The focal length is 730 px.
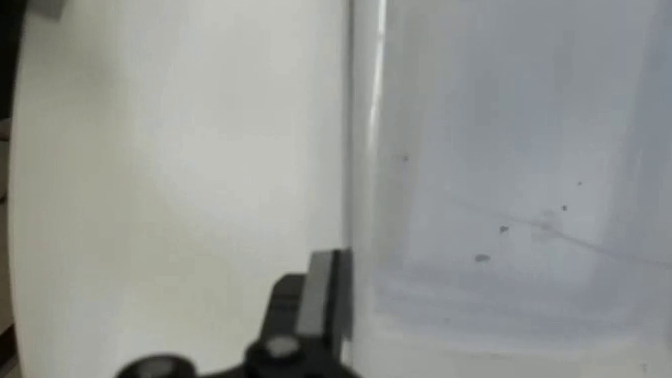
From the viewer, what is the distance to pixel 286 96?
0.812ft

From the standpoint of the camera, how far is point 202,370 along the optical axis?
0.29 meters

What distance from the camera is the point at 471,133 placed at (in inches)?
9.20

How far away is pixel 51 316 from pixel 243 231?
0.300ft

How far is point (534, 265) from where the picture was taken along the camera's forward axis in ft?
0.80

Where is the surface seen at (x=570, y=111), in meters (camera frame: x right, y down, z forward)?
(0.073, -0.024, 0.225)

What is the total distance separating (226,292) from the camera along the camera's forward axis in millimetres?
279

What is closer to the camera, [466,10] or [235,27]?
[466,10]

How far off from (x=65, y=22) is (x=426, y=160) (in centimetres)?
12.9

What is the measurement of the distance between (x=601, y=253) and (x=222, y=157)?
133mm

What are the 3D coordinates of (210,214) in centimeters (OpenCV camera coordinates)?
(-4.5, 0.9, 26.9)

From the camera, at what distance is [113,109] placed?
262 mm

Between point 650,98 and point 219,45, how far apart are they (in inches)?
5.45

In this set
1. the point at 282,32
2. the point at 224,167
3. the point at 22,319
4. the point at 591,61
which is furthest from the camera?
the point at 22,319

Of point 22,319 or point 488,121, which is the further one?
point 22,319

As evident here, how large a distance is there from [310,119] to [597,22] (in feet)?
0.32

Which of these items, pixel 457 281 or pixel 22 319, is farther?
pixel 22 319

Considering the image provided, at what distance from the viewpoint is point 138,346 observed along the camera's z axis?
0.30m

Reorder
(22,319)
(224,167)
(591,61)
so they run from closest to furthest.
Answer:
(591,61) → (224,167) → (22,319)

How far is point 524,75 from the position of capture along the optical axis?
22.4cm

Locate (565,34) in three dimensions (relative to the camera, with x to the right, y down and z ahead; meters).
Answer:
(0.070, -0.047, 0.218)

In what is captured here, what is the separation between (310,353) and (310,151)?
142 millimetres

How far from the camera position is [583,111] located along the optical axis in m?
0.23
